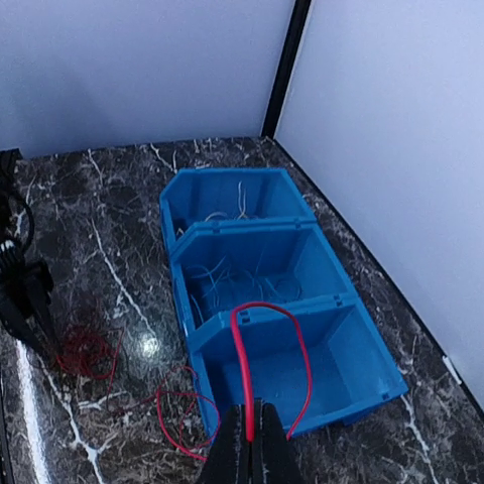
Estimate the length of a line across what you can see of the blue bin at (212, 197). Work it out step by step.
Real size ≈ 24.3 cm
Edges: (161, 214), (294, 185)
Apparent size = √((294 - 161)² + (214 - 185)²) = 136 px
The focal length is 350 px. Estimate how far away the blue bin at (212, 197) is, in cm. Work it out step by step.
Depth = focal length · real size / apparent size = 350 · 24.3 / 136 = 62.5 cm
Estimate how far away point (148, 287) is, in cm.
54.1
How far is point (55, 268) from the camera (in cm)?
52.3
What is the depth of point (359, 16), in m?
0.628
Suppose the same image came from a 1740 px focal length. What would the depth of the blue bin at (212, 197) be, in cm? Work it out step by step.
Depth = focal length · real size / apparent size = 1740 · 24.3 / 136 = 310.9 cm
